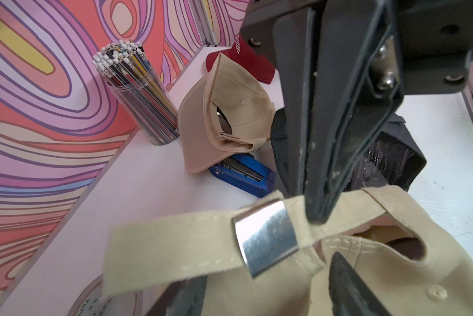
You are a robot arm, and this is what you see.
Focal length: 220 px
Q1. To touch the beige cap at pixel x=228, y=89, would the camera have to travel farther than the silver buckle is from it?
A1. yes

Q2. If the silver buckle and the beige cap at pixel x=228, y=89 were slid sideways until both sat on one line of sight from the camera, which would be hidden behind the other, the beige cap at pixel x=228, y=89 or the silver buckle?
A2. the beige cap

